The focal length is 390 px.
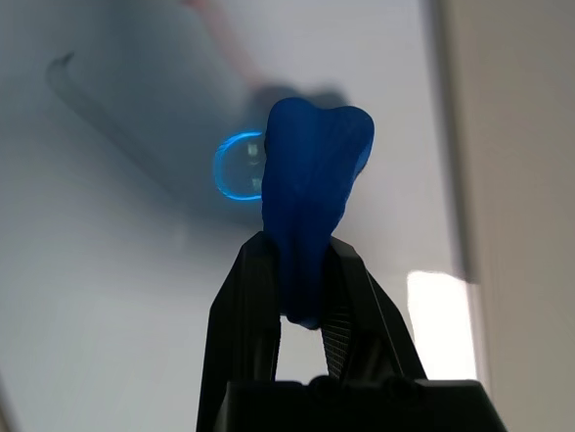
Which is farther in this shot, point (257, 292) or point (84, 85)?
point (84, 85)

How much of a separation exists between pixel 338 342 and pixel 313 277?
0.024m

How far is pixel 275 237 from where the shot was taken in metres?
0.121

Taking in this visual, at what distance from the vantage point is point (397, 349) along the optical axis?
0.279ft

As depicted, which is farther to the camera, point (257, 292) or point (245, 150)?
point (245, 150)

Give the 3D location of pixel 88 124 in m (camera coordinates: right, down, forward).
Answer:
(-0.077, -0.035, 0.150)

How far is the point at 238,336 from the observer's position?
8.3 cm

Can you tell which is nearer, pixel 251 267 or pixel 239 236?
pixel 251 267

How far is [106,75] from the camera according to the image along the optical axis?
0.475 feet

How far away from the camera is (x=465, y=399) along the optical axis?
0.066 metres

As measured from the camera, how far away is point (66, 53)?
141mm

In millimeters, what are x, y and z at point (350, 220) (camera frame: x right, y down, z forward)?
(29, 2, 179)

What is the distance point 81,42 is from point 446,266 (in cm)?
18.7

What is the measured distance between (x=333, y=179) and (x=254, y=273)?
42 mm

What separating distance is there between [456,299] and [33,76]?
8.41 inches

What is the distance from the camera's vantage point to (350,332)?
0.092 metres

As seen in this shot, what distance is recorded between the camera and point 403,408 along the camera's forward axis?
0.204 ft
